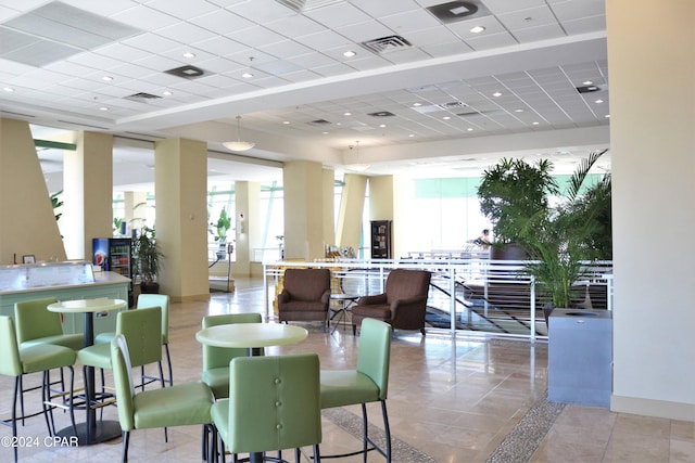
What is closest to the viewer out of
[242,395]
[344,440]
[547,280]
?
[242,395]

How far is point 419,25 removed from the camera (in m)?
6.30

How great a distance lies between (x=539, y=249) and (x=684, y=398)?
270cm

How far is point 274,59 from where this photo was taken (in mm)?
7383

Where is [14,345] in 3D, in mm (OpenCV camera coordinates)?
(-2261, 775, 3885)

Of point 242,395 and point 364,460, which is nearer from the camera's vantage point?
point 242,395

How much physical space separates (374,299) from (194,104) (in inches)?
182

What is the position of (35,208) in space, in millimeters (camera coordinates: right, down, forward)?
(-5822, -425, 10664)

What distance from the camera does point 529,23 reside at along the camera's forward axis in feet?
20.4

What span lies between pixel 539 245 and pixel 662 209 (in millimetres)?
2187

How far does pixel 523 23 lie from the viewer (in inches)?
245

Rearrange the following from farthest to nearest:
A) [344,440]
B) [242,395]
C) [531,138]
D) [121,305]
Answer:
1. [531,138]
2. [121,305]
3. [344,440]
4. [242,395]

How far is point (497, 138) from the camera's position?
15492 mm

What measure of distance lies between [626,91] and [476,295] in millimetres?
5652

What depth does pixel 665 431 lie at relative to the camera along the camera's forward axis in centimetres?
414

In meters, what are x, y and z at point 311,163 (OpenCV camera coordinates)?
(-1.05, -1.97, 16.44)

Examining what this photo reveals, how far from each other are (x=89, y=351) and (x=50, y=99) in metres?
6.44

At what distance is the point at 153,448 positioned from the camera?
3920 mm

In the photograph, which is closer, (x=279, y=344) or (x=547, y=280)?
(x=279, y=344)

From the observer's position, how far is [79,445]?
3.99m

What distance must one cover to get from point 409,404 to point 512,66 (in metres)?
4.82

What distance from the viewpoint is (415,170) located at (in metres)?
20.9

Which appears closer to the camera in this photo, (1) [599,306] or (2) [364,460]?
(2) [364,460]
